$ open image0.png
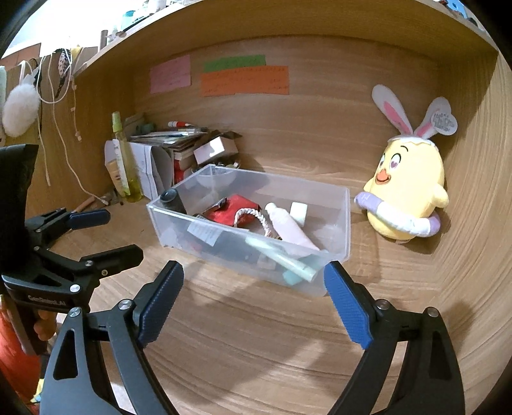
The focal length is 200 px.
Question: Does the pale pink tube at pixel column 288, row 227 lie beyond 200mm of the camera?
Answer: yep

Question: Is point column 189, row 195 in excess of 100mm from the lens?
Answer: yep

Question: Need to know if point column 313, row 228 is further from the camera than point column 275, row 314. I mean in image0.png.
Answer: yep

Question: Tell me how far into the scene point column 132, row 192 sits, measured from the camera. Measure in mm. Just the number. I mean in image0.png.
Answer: 410

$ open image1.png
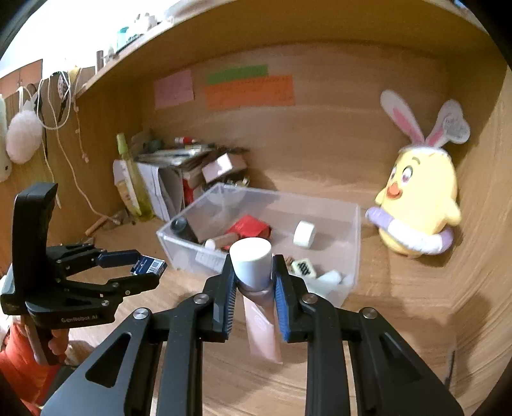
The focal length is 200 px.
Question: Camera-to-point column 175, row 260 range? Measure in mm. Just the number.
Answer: 289

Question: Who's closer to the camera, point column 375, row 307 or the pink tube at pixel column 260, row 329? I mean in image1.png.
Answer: pink tube at pixel column 260, row 329

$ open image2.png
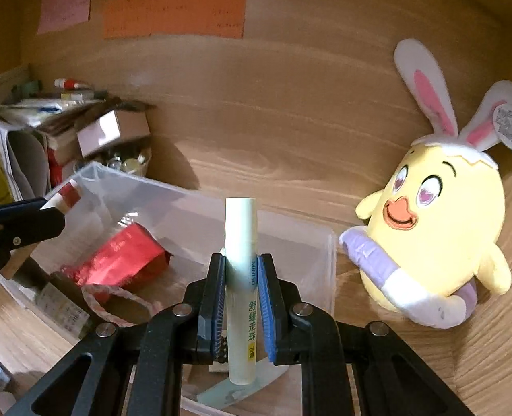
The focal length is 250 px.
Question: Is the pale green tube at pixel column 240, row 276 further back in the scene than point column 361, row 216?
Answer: nope

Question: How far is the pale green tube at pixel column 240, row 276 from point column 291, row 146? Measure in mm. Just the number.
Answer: 215

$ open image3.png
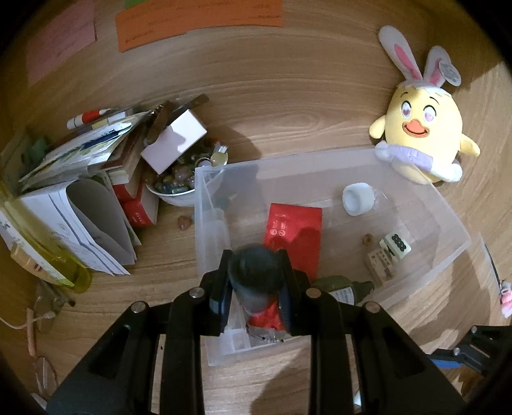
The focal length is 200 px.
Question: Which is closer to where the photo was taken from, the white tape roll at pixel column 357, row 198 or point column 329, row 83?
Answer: white tape roll at pixel column 357, row 198

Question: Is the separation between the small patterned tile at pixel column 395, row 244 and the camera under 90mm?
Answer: nope

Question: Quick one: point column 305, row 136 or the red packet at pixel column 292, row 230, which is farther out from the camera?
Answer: point column 305, row 136

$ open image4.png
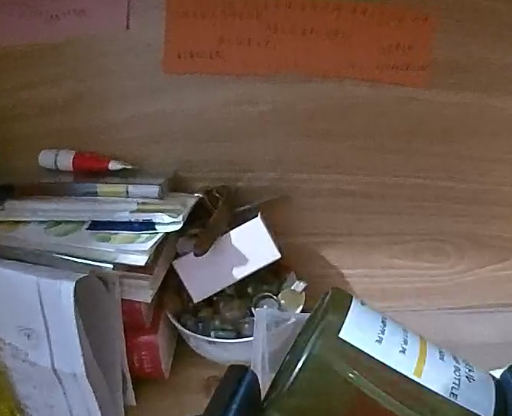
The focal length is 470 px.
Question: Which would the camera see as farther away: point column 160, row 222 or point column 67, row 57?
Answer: point column 67, row 57

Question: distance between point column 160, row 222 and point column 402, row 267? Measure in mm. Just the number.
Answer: 233

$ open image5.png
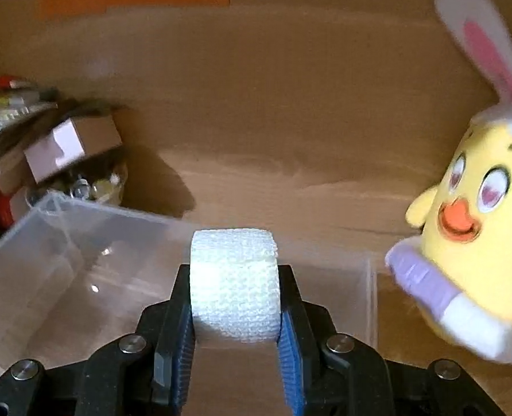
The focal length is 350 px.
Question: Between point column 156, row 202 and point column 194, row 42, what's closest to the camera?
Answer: point column 194, row 42

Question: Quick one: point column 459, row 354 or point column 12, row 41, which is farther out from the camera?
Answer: point column 12, row 41

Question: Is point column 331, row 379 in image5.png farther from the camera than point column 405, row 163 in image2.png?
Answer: nope

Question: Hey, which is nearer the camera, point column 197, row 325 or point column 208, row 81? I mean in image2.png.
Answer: point column 197, row 325

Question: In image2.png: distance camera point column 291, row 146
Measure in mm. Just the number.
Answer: 295

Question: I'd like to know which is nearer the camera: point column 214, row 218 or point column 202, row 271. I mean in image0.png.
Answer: point column 202, row 271

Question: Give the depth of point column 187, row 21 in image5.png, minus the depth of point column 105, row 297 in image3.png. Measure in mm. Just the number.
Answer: 107

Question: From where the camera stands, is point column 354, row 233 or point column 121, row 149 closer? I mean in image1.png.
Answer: point column 354, row 233

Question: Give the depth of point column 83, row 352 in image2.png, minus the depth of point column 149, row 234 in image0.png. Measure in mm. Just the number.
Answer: -267

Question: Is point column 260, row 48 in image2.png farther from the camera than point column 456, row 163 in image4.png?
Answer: nope

